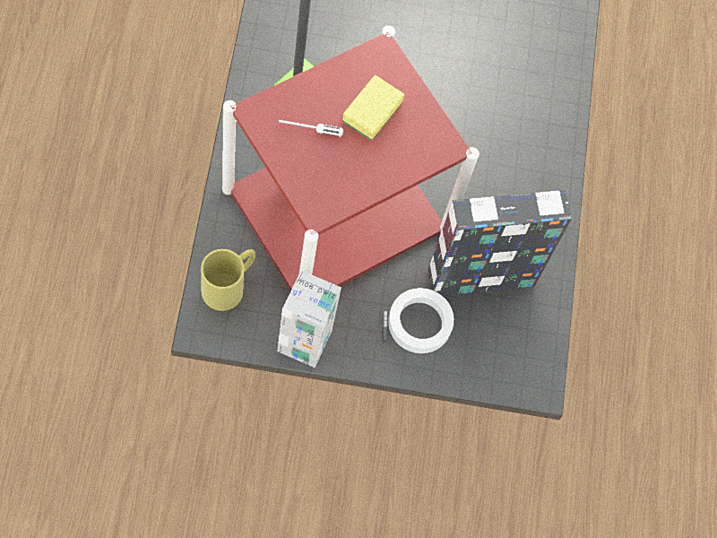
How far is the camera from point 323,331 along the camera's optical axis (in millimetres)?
2253

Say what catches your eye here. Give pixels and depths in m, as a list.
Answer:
- sponge [373,108]: 2.229 m
- box [307,318]: 2.216 m

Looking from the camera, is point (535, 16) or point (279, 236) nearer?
point (279, 236)

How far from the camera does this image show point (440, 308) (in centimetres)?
243.5

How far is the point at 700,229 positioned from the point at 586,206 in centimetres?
29.1

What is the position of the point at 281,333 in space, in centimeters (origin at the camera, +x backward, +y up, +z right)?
(-231.6, -10.4, -12.4)

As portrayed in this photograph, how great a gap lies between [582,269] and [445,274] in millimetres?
1181

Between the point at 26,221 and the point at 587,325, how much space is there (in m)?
1.367

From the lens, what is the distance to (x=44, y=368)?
3.268 metres

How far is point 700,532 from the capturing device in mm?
3263

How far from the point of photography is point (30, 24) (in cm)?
361.4

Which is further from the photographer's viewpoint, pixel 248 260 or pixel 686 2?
pixel 686 2

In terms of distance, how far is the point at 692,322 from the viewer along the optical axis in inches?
136.41

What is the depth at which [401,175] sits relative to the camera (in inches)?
87.36

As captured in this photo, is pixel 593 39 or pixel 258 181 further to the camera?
pixel 593 39

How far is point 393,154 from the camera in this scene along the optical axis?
2.232 m

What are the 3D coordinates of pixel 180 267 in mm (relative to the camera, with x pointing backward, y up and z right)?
(-3396, 3, -423)

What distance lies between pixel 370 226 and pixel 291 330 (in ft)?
0.978
